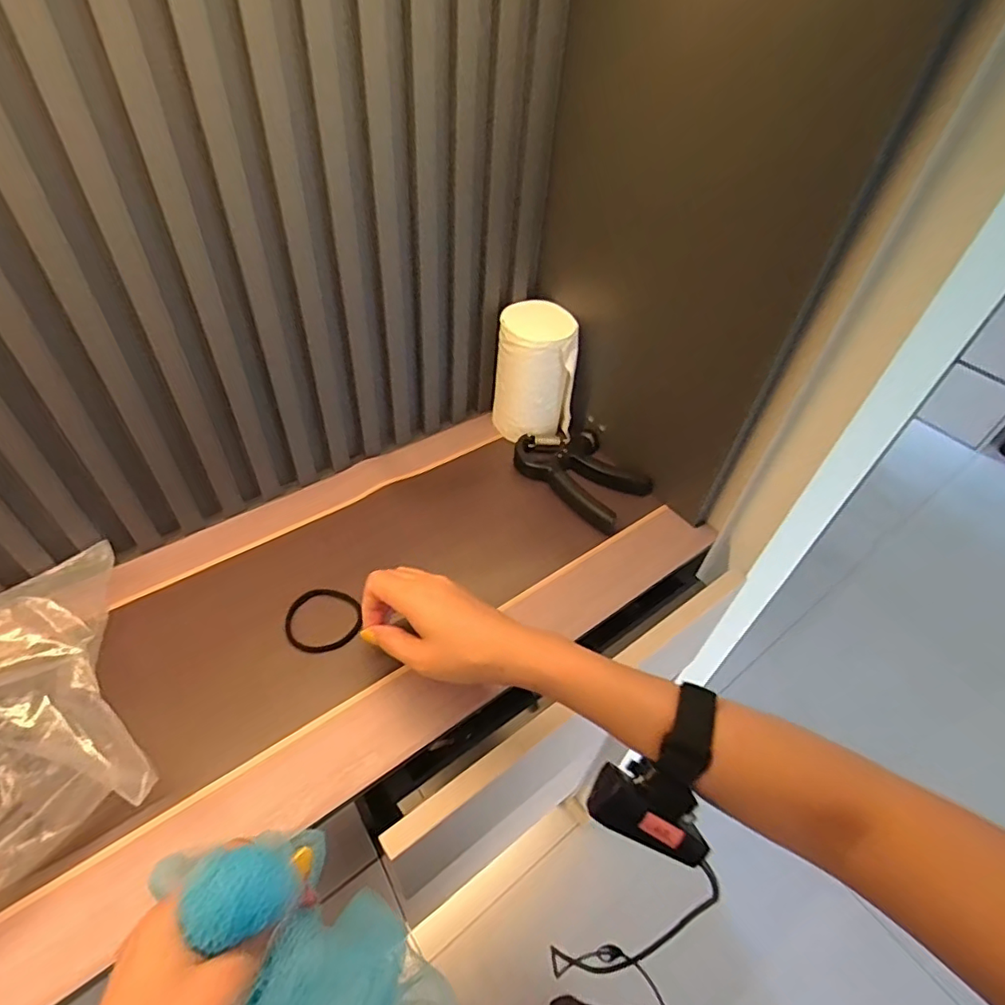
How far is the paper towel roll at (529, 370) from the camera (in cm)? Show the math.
Edge pixels: (542, 300), (531, 436)
True span: about 14.7 cm
Span in the image = sqrt((542 - 531)^2 + (436 - 300)^2) = 136 px
Focal length: about 560 px
Depth = focal length * true span / span in the image = 560 * 14.7 / 136 = 60.5 cm
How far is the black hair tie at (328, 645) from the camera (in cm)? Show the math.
Edge pixels: (283, 622), (362, 622)
True span: about 6.6 cm
Span in the image = 362 - 283 = 79 px
Depth = focal length * true span / span in the image = 560 * 6.6 / 79 = 46.8 cm
